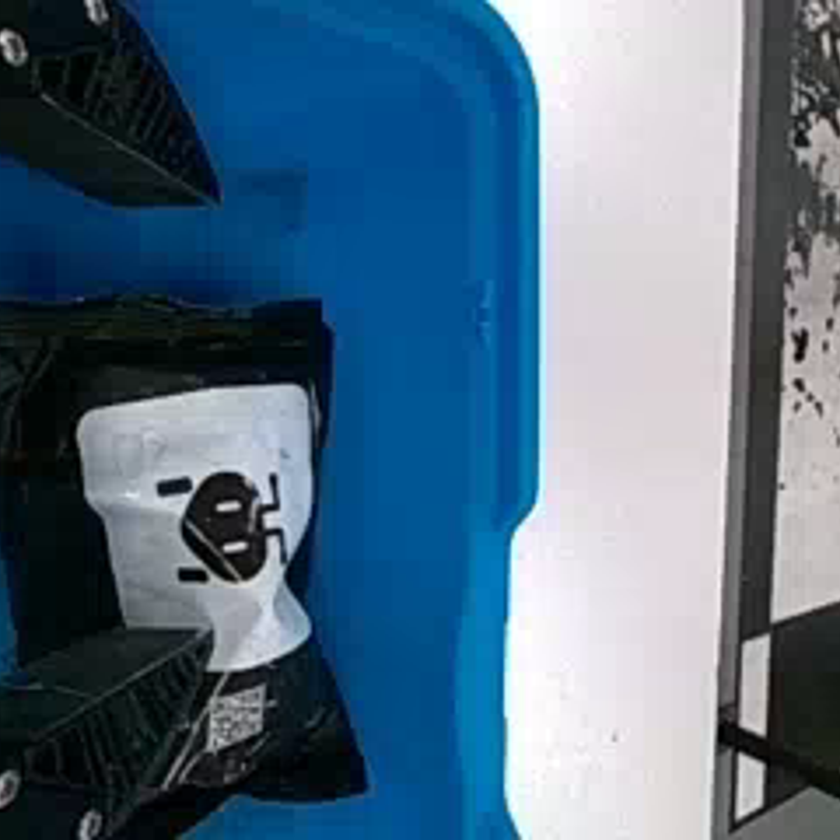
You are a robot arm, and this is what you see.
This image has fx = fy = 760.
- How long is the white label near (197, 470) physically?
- In the real world, the longest dimension of the white label near (197, 470) is about 2.7 inches.
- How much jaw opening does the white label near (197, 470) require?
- The breadth of the white label near (197, 470) is about 1.9 inches.
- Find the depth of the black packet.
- Along the camera's viewing axis, the black packet is 6.9 inches out.
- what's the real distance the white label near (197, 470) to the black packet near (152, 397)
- The distance of the white label near (197, 470) from the black packet near (152, 397) is about 0.8 inches.
